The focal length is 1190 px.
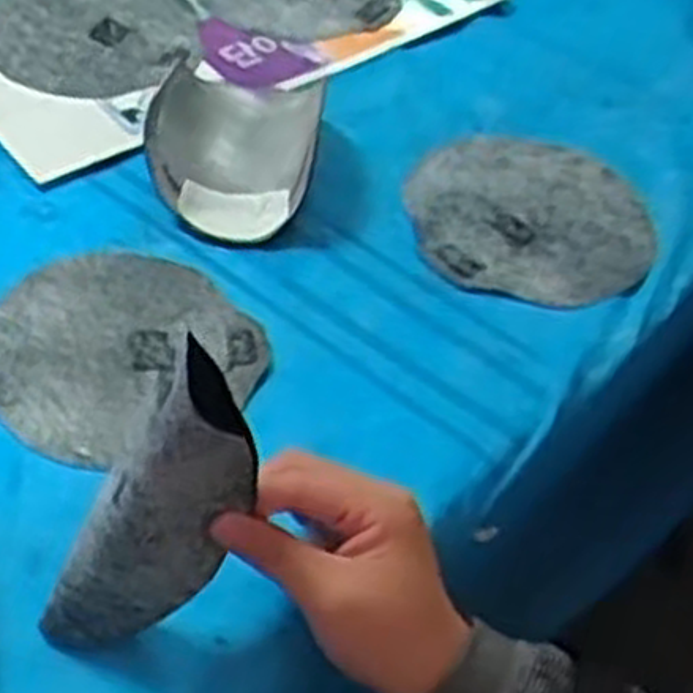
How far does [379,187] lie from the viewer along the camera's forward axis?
2.516 feet

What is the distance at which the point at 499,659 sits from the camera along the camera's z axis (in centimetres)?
49.9

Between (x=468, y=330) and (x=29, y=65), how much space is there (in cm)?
34.4

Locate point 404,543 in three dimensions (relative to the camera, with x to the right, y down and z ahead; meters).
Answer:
(0.024, 0.081, 0.488)

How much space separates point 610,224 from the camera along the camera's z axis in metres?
0.766

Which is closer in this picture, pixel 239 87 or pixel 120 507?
pixel 120 507

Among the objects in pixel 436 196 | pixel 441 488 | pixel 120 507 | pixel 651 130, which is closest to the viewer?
pixel 120 507

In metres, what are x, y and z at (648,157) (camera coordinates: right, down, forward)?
(0.199, -0.124, 0.827)

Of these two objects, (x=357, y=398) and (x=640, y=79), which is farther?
(x=640, y=79)

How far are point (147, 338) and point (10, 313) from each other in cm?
7.6

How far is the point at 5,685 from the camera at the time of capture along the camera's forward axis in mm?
483

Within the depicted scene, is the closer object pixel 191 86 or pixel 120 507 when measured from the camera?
pixel 120 507

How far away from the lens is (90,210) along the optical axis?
707 mm

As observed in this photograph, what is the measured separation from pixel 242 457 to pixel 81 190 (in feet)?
1.038

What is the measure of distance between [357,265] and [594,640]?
0.400 metres

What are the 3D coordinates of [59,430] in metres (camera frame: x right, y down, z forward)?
(-0.144, 0.042, 0.591)

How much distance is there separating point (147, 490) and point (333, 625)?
3.93 inches

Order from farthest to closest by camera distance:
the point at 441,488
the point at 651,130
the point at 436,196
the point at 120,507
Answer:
the point at 651,130 → the point at 436,196 → the point at 441,488 → the point at 120,507

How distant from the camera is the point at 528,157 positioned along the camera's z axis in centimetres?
80.5

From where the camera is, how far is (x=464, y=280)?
716 millimetres

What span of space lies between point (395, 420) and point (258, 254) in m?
0.137

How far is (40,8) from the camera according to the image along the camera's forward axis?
856 millimetres

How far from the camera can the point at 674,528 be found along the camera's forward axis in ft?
2.850
